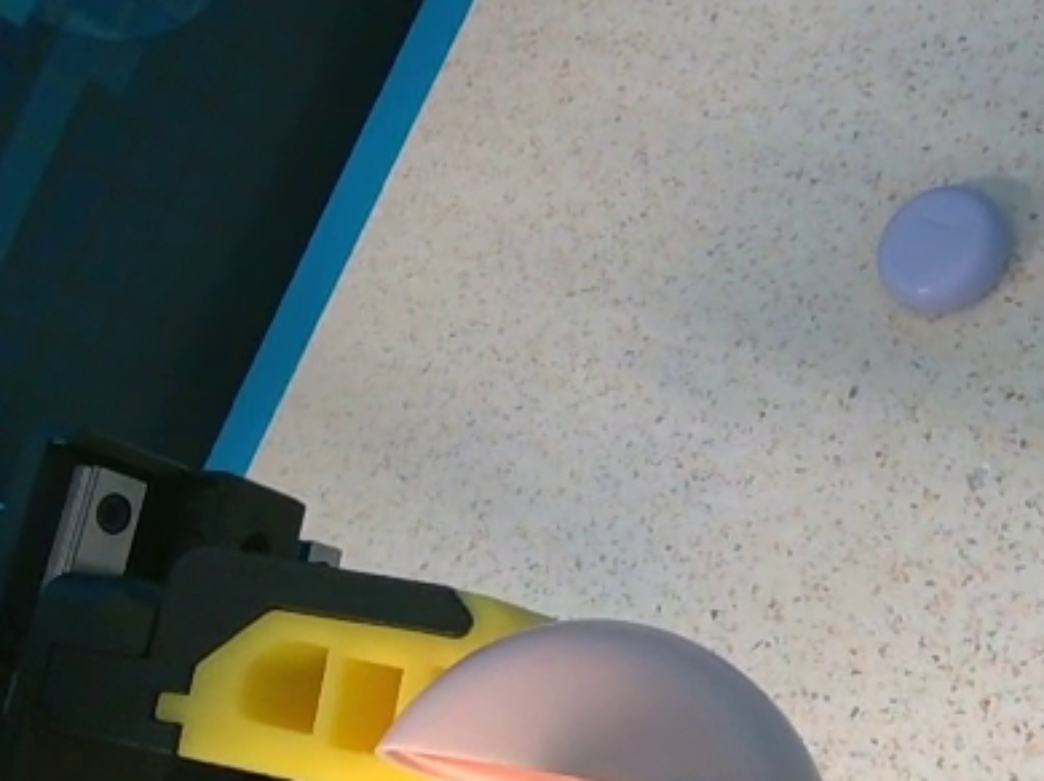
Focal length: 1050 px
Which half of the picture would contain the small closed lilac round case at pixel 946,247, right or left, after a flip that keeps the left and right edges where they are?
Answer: Right.
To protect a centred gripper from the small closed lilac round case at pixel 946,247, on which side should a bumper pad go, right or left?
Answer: Right.
